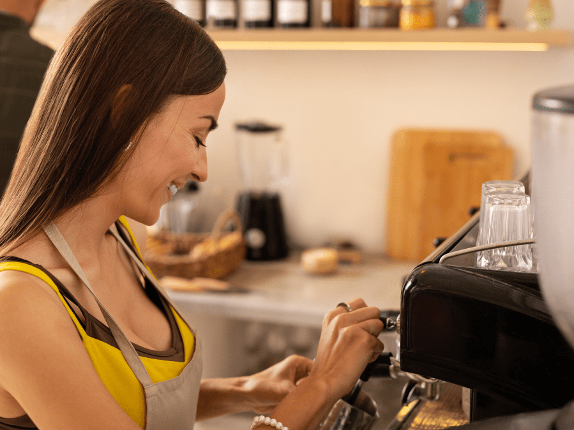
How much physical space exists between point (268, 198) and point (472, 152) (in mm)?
715

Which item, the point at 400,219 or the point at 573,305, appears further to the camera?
the point at 400,219

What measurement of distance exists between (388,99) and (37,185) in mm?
1610

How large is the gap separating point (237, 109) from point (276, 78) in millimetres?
201

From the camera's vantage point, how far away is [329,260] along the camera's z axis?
6.85ft

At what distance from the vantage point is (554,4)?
1933 mm

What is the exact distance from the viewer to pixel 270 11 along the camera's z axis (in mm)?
2140

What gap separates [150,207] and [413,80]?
152cm

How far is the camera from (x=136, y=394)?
841 millimetres

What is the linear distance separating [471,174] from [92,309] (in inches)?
61.6

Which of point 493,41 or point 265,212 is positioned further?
point 265,212

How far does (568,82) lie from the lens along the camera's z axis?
77.8 inches

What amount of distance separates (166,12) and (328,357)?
498mm

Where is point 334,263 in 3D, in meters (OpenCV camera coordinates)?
(0.16, 0.16, 2.11)

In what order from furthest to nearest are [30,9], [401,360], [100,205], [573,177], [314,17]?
[314,17]
[30,9]
[100,205]
[401,360]
[573,177]

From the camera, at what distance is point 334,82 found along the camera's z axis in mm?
2251

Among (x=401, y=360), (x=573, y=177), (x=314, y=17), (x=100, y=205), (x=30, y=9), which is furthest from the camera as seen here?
(x=314, y=17)

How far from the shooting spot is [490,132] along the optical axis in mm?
2096

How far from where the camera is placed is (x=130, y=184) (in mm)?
820

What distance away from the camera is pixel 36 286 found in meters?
0.73

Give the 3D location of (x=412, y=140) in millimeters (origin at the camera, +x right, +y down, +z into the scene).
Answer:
(429, -255, 2169)

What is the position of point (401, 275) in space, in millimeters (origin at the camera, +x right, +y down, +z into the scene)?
(379, 199, 2083)

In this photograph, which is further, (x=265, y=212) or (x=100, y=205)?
(x=265, y=212)
